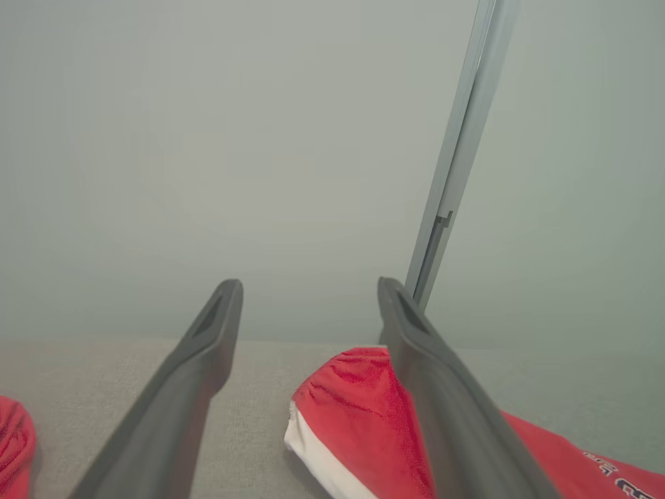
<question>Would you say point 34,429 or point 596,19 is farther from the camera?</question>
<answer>point 596,19</answer>
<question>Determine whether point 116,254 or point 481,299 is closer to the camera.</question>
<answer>point 116,254</answer>
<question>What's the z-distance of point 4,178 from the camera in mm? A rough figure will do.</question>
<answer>approx. 476 millimetres</answer>
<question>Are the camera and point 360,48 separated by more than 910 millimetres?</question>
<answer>nope</answer>
